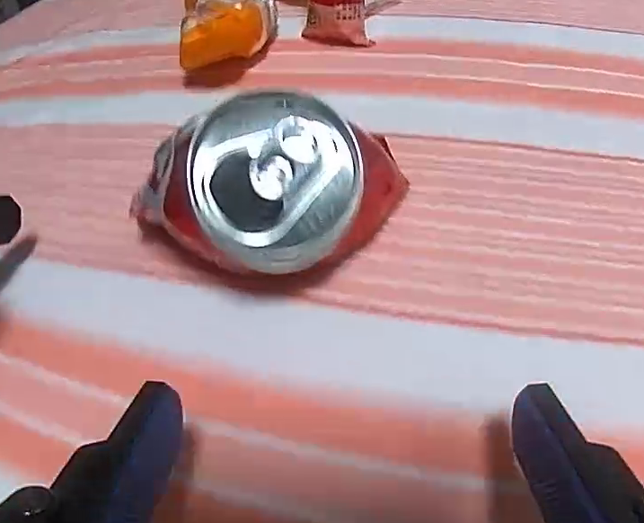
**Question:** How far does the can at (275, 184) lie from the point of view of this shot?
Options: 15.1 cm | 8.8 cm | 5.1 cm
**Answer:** 15.1 cm

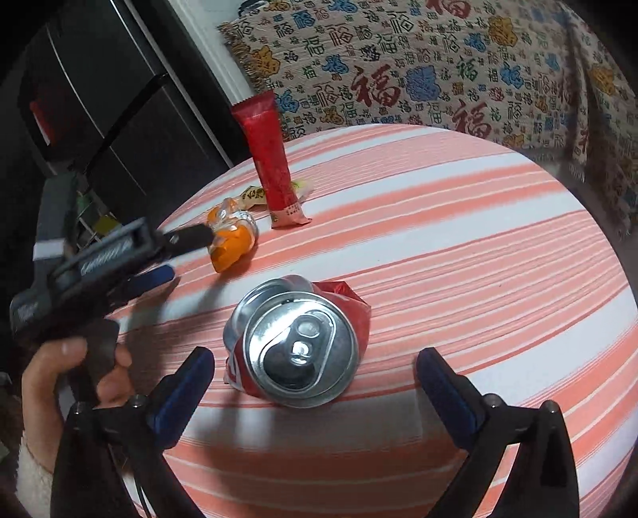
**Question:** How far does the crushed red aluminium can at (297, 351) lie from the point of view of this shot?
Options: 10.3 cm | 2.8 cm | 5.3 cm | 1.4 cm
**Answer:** 10.3 cm

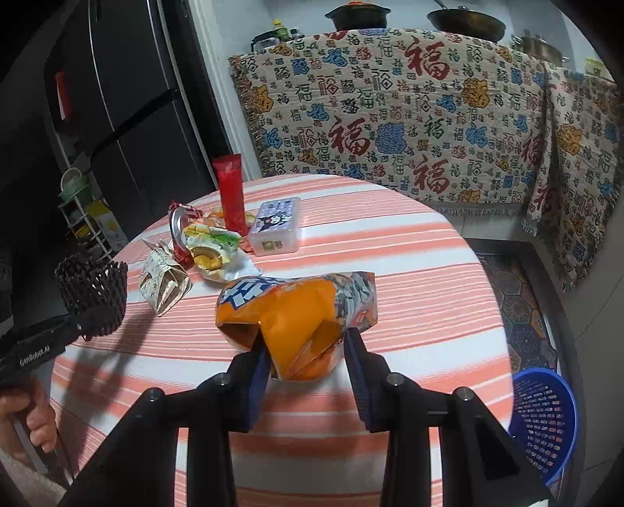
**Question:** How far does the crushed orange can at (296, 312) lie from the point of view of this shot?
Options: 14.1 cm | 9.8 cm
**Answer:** 9.8 cm

